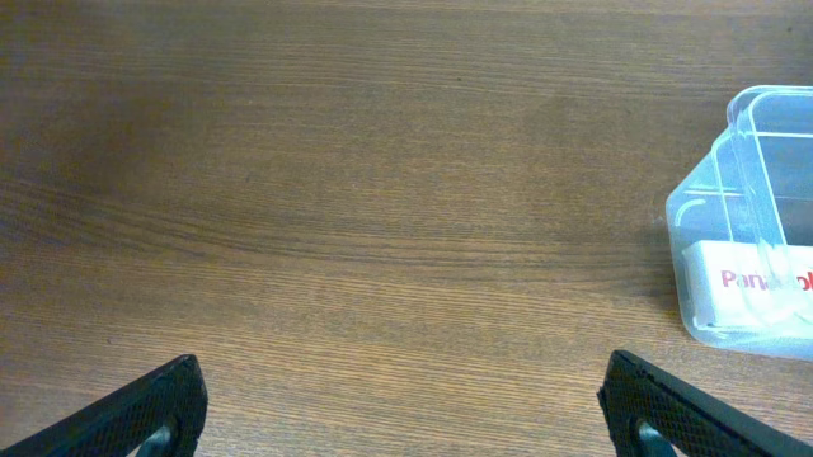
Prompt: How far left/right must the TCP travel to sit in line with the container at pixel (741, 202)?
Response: right: 18.9 cm

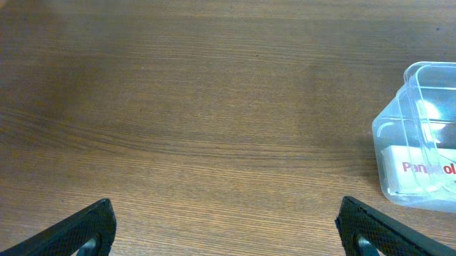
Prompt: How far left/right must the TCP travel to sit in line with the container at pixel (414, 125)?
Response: right: 17.6 cm

